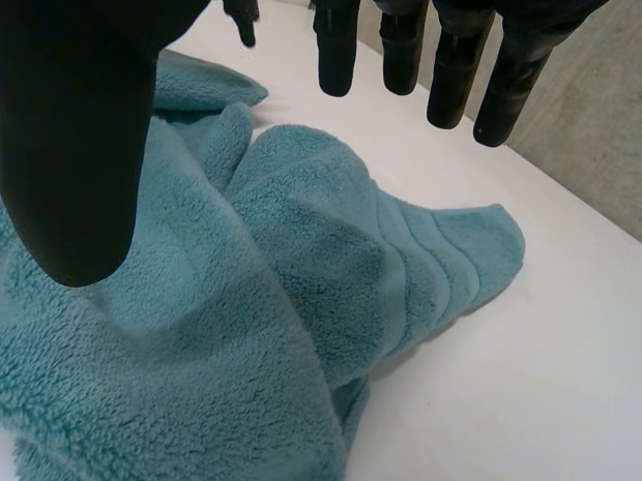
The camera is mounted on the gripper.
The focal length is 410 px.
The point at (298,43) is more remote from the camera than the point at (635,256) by 177 mm.
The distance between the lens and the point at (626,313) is 452 mm.
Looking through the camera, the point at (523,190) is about 585 mm away.
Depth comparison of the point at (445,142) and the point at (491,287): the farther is the point at (445,142).
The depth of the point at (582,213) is 584 mm.
